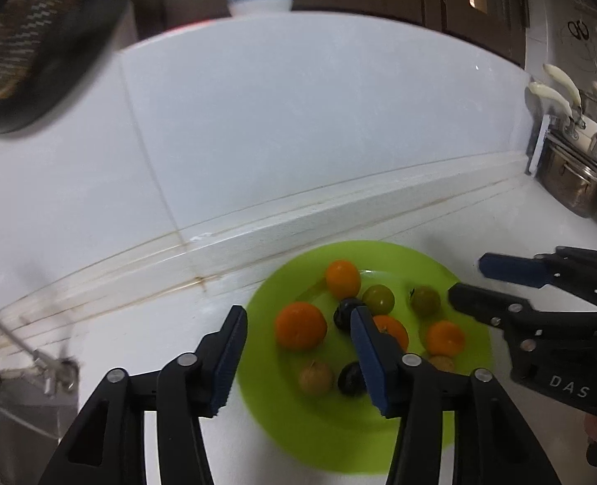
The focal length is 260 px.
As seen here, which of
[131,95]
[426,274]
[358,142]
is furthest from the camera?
[358,142]

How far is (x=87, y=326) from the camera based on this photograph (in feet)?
0.727

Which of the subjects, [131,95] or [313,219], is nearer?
[131,95]

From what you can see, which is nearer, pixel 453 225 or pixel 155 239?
pixel 155 239

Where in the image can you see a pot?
[571,182]

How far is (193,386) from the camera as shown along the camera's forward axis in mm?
68

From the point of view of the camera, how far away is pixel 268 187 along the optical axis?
246 mm

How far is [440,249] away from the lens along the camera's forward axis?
10.62 inches

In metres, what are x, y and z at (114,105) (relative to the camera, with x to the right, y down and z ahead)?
(-0.145, -0.109, 0.140)

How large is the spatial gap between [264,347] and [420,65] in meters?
0.322

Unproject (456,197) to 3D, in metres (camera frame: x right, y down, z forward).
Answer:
(0.253, -0.074, 0.345)

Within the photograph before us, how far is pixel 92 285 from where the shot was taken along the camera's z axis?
216mm

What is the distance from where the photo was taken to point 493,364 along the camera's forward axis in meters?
0.158

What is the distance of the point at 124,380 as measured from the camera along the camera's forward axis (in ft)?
0.198

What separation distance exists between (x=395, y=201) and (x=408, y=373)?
26.7cm

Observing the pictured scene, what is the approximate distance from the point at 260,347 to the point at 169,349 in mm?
96

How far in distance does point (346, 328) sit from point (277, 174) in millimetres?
155

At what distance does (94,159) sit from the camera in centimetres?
15.7
